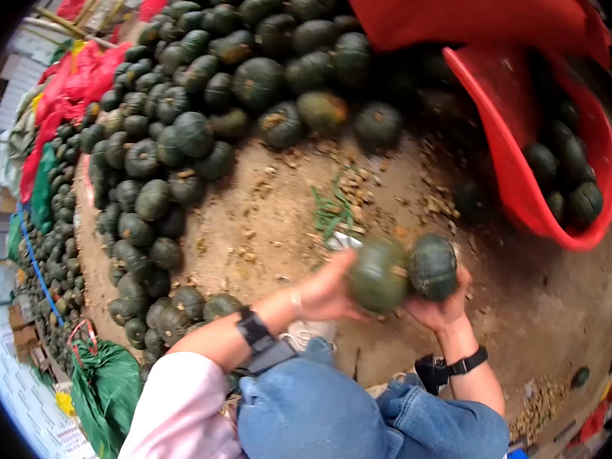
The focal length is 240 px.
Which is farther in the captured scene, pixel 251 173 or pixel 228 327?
pixel 251 173

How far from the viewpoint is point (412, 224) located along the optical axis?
481 millimetres

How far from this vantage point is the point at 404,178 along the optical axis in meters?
0.48

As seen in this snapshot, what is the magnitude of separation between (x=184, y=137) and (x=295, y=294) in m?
0.39

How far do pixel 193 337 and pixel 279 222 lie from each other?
1.105 ft

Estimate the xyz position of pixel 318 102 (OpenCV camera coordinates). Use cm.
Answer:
(2.1, -24.6, 41.0)

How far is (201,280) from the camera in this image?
0.60 meters

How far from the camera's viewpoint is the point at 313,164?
0.53 metres

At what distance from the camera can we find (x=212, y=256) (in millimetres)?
589

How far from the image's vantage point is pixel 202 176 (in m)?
0.53

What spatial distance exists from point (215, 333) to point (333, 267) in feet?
0.61

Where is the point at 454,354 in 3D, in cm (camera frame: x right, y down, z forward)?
(21.7, 18.9, 26.2)

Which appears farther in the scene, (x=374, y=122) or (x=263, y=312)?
(x=374, y=122)

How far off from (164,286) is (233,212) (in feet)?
1.07

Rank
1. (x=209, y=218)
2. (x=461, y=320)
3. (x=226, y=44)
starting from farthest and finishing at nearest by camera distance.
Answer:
(x=209, y=218)
(x=226, y=44)
(x=461, y=320)

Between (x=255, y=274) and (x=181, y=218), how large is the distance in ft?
0.86

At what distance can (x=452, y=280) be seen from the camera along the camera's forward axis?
0.726 ft

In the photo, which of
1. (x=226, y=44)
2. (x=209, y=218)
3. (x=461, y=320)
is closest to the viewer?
(x=461, y=320)

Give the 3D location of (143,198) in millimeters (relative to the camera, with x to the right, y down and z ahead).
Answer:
(-405, -74, 479)

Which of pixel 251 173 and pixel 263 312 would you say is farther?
pixel 251 173

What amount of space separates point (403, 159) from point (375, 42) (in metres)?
0.27

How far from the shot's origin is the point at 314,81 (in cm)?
39.9

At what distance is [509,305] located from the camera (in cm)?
40.9
